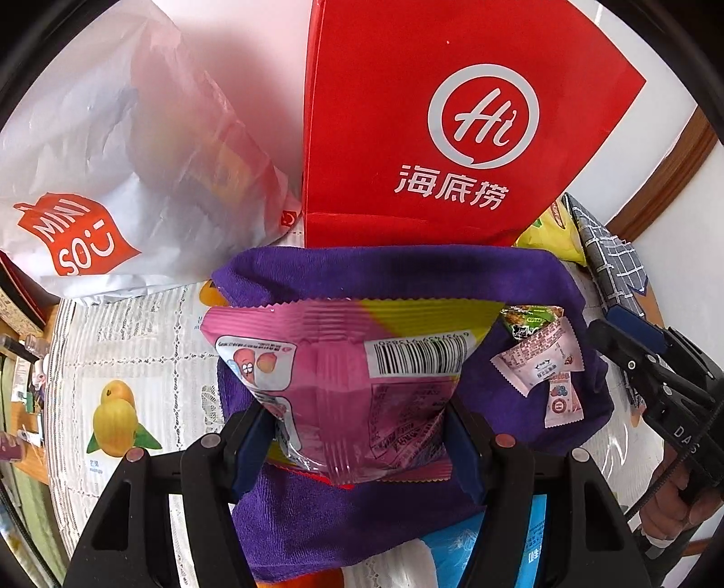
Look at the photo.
> I'm trying to figure out if the spot at pixel <180, 182> or the spot at pixel <489, 450> is closer to the camera. Which?
Of the spot at pixel <180, 182> and the spot at pixel <489, 450>, the lower depth value goes to the spot at pixel <489, 450>.
> Is it the case that the spot at pixel <355, 218> is closer to the camera than the spot at pixel <218, 400>?
nope
> How far does the spot at pixel <381, 451> lie from the point of view of this shot? In meters, please.
Seen from the camera, the spot at pixel <381, 451> lies at a depth of 0.085 metres.
> What is the distance between the spot at pixel <355, 218> and the spot at pixel <381, 451>, measured point to point? In meters, please.
The vector from the spot at pixel <355, 218> to the spot at pixel <381, 451> has a length of 0.180 metres.
